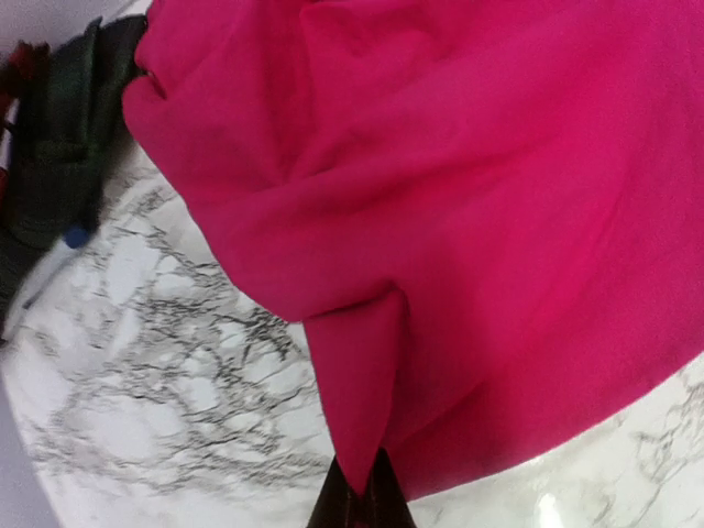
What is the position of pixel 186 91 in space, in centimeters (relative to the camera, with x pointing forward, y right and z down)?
(16.8, -9.2, -9.6)

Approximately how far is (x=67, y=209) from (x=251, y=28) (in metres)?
0.16

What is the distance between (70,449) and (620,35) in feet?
1.66

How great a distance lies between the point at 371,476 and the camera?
0.08 meters

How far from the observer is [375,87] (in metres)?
0.17

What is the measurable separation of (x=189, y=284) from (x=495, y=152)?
0.18 metres

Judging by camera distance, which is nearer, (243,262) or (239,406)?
(243,262)

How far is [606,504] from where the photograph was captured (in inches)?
5.94

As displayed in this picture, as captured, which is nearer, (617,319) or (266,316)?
(617,319)

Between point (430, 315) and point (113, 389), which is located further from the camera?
point (113, 389)

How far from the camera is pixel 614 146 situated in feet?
0.47

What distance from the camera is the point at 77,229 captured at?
20.3cm

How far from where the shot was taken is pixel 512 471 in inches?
6.46

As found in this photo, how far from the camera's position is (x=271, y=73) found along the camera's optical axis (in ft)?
0.56

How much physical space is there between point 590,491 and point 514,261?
141mm

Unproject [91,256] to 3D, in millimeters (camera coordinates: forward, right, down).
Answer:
(226, -198, -11)

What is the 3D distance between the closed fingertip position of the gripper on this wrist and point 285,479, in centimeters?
12.7

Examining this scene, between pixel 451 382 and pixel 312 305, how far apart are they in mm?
70

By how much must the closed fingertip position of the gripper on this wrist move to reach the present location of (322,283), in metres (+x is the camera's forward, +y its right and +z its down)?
(0.067, -0.017, -0.048)

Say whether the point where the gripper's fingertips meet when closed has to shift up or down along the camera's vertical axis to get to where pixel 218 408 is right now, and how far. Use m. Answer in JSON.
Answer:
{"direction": "down", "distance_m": 0.028}

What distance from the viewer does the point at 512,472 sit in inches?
6.46

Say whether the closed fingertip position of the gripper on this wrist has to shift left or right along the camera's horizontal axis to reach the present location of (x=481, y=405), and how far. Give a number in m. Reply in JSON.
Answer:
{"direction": "right", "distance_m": 0.055}

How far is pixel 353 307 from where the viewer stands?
0.522ft

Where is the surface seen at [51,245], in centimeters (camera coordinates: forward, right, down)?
(19.8, -21.6, -1.8)

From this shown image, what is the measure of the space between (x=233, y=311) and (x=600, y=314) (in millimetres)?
190
